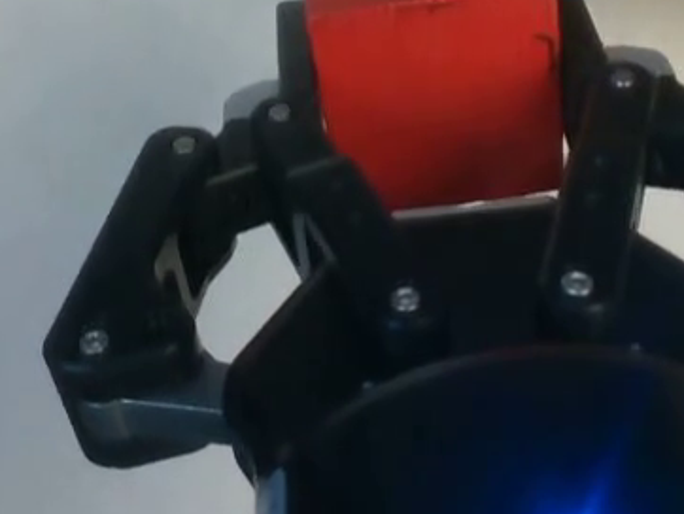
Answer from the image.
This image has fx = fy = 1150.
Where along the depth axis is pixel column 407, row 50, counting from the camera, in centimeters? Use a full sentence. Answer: From the lens, pixel column 407, row 50 is about 19.1 centimeters away.
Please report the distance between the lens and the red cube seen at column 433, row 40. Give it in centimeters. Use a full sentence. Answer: From where the picture was taken, the red cube seen at column 433, row 40 is about 19.0 centimeters away.
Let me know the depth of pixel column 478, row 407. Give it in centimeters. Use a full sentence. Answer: The range from the camera to pixel column 478, row 407 is 12.0 centimeters.
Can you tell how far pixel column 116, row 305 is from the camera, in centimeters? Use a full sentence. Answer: Along the camera's viewing axis, pixel column 116, row 305 is 15.7 centimeters out.
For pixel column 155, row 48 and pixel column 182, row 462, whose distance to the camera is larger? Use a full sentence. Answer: From the camera's viewpoint, the farther of pixel column 155, row 48 and pixel column 182, row 462 is pixel column 182, row 462.
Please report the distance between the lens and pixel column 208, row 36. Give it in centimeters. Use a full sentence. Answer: Pixel column 208, row 36 appears at a camera distance of 42.4 centimeters.
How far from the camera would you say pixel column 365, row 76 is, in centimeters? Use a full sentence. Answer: Pixel column 365, row 76 has a depth from the camera of 19.3 centimeters.
